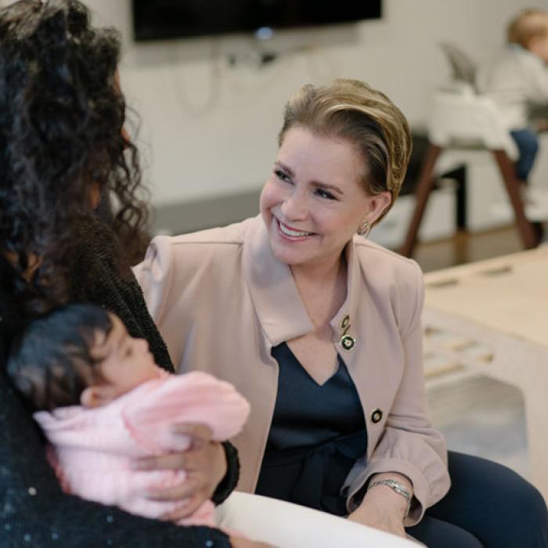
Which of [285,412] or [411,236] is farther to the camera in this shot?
[411,236]

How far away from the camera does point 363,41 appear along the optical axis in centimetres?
486

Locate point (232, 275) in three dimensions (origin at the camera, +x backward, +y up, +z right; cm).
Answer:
(-162, 0, -7)

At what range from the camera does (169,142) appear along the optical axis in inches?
173

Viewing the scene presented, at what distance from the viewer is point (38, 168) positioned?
3.37 feet

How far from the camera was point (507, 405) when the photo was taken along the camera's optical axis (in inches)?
121

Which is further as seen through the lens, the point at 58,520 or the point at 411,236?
the point at 411,236

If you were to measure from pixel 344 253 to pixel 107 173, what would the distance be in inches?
27.0

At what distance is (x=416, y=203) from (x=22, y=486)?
3.52m

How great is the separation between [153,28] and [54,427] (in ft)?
10.9

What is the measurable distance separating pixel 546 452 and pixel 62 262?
142 centimetres

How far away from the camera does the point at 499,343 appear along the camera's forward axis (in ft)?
7.63

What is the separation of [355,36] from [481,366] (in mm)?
2781

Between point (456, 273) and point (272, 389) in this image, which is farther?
point (456, 273)

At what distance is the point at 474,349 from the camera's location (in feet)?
11.4

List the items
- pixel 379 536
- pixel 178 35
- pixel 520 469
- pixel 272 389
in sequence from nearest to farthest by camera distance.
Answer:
pixel 379 536, pixel 272 389, pixel 520 469, pixel 178 35

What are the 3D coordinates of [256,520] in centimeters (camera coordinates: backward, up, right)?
(-135, -33, -2)

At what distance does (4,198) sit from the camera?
104cm

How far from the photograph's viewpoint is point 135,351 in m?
1.09

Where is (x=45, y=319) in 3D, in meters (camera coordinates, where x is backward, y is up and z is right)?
(-1.06, -0.05, -0.24)

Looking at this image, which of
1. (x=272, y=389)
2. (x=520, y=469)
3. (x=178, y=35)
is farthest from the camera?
(x=178, y=35)

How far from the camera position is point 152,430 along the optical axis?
1085mm

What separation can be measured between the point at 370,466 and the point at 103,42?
852 mm
